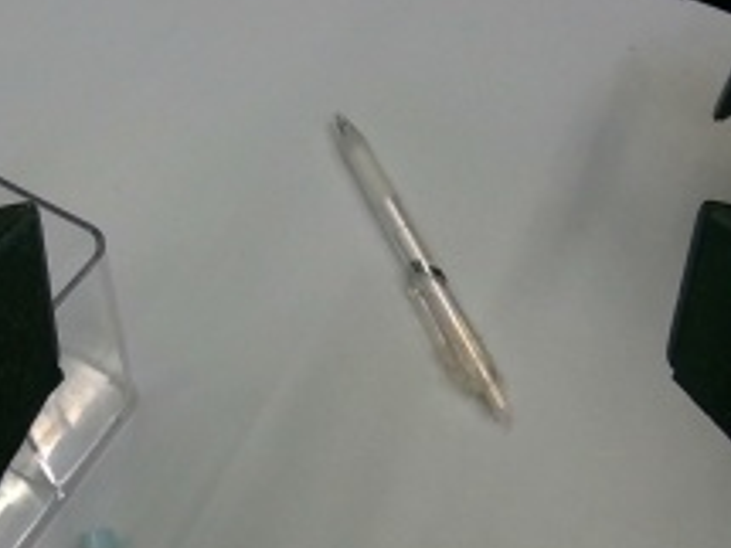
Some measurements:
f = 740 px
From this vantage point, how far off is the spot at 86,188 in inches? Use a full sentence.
In this image, the depth of the spot at 86,188 is roughly 11.6 in.
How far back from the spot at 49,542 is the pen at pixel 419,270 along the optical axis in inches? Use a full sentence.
The camera's distance to the pen at pixel 419,270 is greater than its distance to the spot at 49,542 by 2.9 in.
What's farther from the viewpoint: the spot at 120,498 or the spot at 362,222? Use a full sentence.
In this photo, of the spot at 120,498 and the spot at 362,222, the more distant one is the spot at 362,222.
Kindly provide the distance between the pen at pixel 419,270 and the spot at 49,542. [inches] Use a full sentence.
The estimated distance from the spot at 49,542 to the pen at pixel 419,270 is 6.3 in.
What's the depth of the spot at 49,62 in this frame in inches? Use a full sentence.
The camera sees the spot at 49,62 at a depth of 13.1 in.
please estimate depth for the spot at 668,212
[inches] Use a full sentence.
From where the picture was taken, the spot at 668,212 is about 13.0 in away.
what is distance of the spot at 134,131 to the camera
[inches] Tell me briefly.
The scene depth at the spot at 134,131 is 12.4 in.
